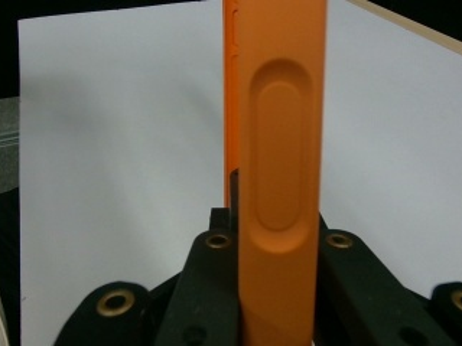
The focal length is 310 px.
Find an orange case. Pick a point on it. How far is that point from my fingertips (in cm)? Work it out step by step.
Where the fingertips would meet: at (259, 190), depth ≈ 11.2 cm
Orange case: at (280, 25), depth ≈ 4.4 cm
Forward = object depth - fingertip depth = 4.4 - 11.2 = -6.8 cm
Right of the fingertips ≈ -0.2 cm
Down from the fingertips ≈ -2.7 cm
Distance = √(forward² + right² + down²) = √((-6.8)² + (-0.2)² + (-2.7)²) = 7.3 cm
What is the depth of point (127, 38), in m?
0.387
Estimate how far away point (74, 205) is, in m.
0.204
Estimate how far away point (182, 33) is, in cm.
40.1
